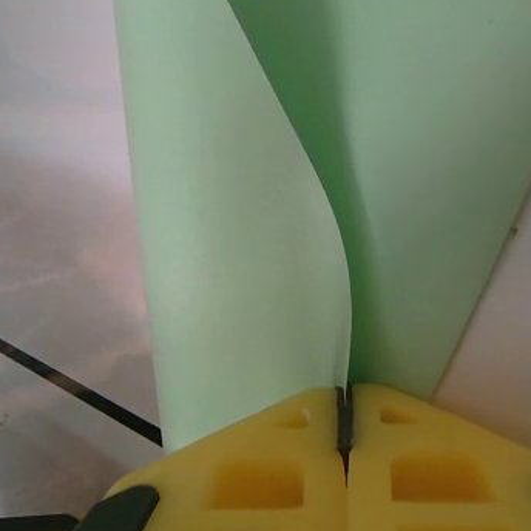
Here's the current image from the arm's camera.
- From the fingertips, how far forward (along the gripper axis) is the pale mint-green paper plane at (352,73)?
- approximately 15 millimetres
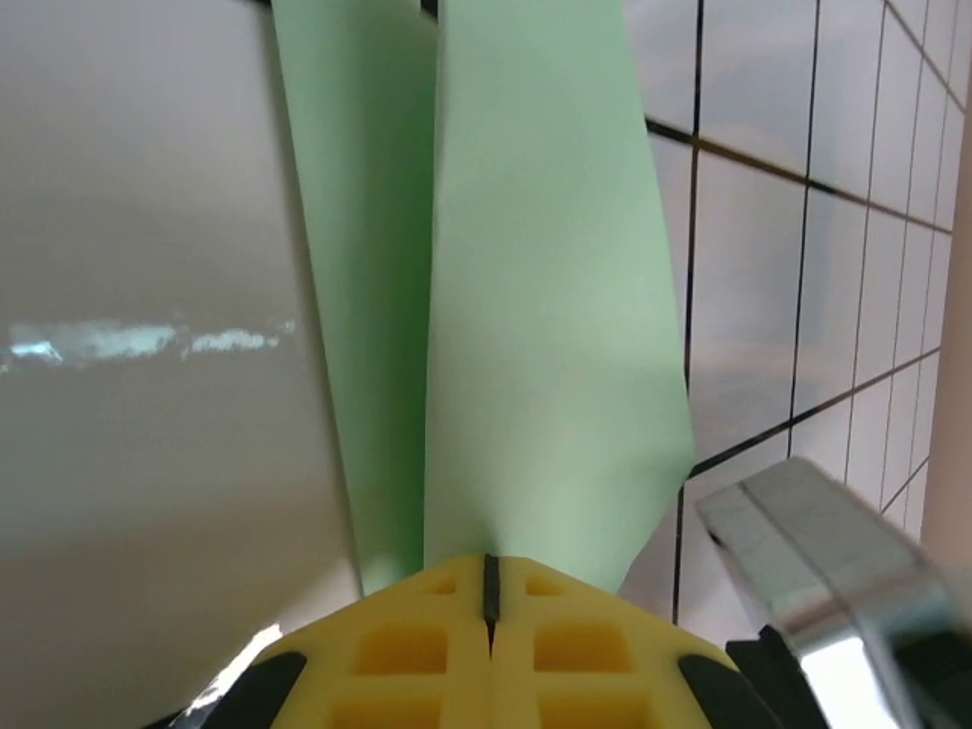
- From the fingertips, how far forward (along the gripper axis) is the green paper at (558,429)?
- approximately 22 millimetres
